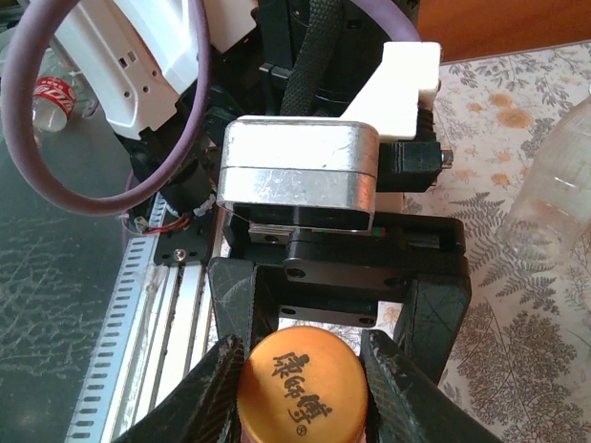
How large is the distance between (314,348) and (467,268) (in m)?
0.08

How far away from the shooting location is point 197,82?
0.22 m

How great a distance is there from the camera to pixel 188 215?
47.1cm

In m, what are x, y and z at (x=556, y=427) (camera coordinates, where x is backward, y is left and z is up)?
(-0.294, -0.209, -0.165)

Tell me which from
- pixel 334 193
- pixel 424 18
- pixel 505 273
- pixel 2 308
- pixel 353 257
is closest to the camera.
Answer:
pixel 334 193

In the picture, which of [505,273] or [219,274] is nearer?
[219,274]

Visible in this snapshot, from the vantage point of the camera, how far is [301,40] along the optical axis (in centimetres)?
17.5

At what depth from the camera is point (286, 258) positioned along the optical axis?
14.6 centimetres

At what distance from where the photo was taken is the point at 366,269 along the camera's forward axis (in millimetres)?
143

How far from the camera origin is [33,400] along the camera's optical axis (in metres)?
0.38

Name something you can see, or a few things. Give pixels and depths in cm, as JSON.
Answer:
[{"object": "golden-brown cap", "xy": [301, 389], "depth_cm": 7.7}]

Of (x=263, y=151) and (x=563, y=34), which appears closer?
(x=263, y=151)

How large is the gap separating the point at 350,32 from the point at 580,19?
69.7 centimetres

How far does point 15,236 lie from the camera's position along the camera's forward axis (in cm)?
52.5

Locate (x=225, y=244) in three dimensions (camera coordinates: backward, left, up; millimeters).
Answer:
(-460, 86, -29)

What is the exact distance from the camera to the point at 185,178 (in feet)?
1.42

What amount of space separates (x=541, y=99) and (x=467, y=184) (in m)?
0.20

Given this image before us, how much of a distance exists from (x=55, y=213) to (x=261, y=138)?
56.2cm
